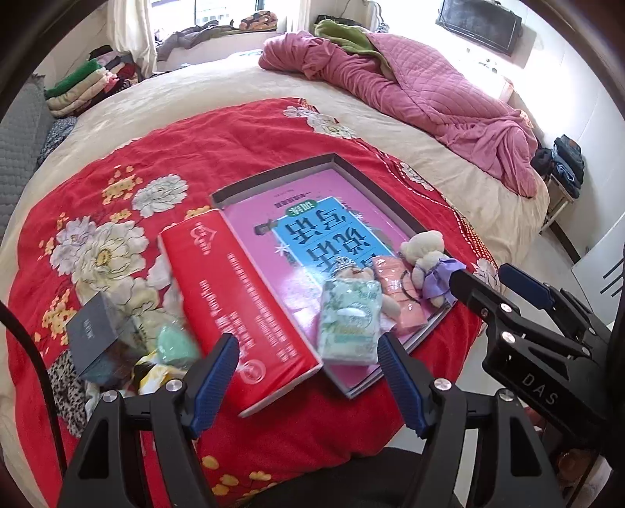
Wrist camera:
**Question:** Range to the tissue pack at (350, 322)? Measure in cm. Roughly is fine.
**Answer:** 20 centimeters

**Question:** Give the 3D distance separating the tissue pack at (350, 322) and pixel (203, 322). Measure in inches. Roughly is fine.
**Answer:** 5 inches

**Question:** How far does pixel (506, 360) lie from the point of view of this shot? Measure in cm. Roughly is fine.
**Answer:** 7 centimeters

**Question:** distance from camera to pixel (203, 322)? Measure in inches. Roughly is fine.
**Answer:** 6 inches

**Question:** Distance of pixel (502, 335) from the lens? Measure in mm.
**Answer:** 77 millimeters

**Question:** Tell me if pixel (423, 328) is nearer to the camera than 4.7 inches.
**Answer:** no

